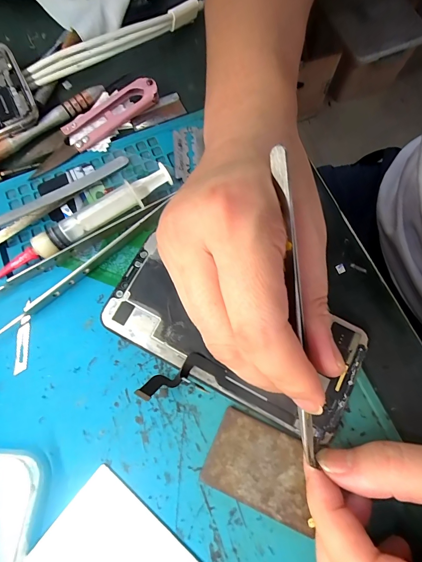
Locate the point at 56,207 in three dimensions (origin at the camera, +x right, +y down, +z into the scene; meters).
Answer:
(-0.094, -0.045, 0.186)

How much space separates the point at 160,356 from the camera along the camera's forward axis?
167 mm

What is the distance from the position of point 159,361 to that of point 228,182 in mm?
105

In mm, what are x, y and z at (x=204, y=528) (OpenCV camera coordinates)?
(-3, 118, 147)

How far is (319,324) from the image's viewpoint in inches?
4.86

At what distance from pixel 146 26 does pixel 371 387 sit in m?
0.273

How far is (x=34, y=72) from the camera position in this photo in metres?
0.205

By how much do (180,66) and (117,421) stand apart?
0.241 metres

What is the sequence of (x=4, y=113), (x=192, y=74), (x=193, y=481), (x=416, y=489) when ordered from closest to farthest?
1. (x=416, y=489)
2. (x=193, y=481)
3. (x=4, y=113)
4. (x=192, y=74)

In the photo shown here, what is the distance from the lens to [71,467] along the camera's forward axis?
15.5 cm

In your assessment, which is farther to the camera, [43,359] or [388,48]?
[388,48]

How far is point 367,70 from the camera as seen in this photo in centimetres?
101.5

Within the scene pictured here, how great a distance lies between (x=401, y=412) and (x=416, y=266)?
0.638 ft

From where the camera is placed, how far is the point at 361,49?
1071 millimetres

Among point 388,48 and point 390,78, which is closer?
point 388,48

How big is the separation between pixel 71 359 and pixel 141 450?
0.061 m

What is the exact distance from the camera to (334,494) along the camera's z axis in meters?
0.130

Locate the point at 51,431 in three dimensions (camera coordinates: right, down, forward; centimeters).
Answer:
(-8.1, 7.7, 16.0)

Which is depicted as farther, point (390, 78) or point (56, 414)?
point (390, 78)

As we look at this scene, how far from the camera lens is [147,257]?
7.11 inches

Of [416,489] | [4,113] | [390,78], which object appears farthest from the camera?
[390,78]

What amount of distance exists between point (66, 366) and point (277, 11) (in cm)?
23.2

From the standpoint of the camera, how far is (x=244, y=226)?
10.1 cm
